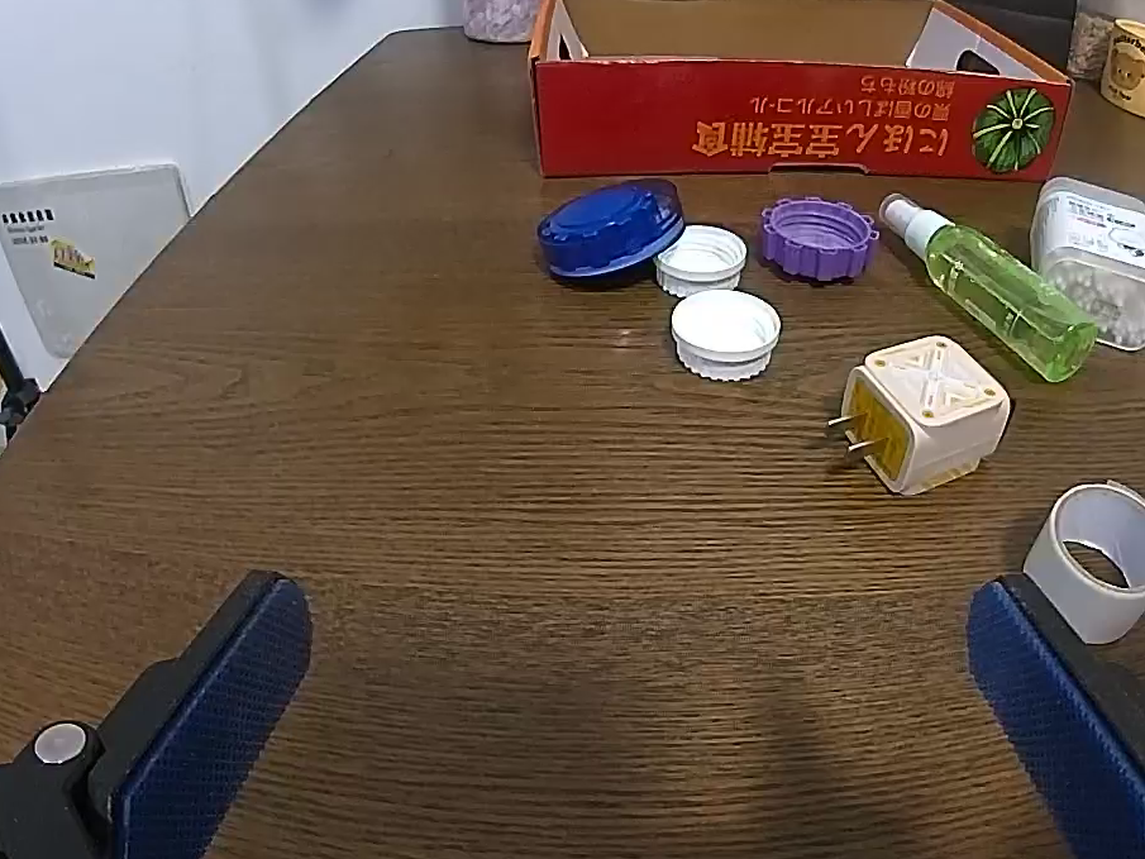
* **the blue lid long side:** 65 mm.
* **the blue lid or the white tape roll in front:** The white tape roll.
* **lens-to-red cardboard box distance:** 399 mm.
